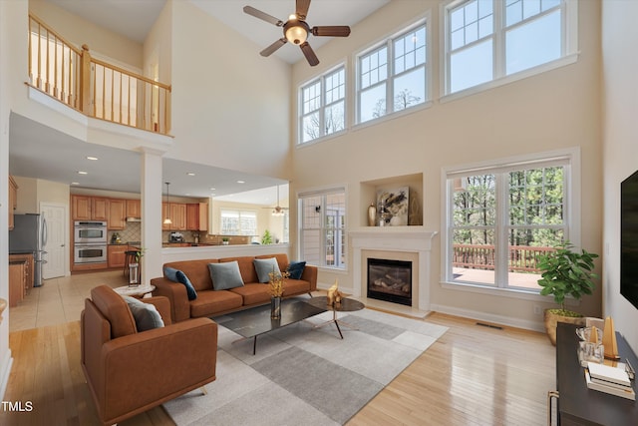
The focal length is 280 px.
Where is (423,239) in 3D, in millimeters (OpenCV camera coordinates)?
(1734, 448, 4598)

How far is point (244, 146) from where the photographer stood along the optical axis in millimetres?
5988

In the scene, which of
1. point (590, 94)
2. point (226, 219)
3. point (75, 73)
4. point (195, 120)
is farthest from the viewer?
point (226, 219)

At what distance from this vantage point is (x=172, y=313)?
341cm

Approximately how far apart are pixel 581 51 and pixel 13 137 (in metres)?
7.37

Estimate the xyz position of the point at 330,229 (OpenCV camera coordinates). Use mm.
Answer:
(263, 388, 6328)

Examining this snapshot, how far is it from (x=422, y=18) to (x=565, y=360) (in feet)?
17.2

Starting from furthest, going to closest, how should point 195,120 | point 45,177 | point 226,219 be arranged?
point 226,219 > point 45,177 > point 195,120

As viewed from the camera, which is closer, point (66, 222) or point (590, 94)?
point (590, 94)

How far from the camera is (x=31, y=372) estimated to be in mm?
2570

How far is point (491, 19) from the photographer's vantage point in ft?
13.5

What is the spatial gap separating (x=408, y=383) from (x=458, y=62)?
4619mm

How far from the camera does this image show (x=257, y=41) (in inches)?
244

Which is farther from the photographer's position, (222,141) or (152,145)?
(222,141)

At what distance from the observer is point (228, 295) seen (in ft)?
12.9

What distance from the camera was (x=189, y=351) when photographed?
205 centimetres

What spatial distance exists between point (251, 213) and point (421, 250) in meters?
9.03

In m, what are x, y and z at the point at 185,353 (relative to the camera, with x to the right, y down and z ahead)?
(-0.98, 1.03, 2.03)

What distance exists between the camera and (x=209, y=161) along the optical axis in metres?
5.38

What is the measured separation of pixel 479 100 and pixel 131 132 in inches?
212

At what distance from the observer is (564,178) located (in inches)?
139

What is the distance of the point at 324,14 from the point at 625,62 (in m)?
4.75

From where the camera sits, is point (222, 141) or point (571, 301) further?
point (222, 141)
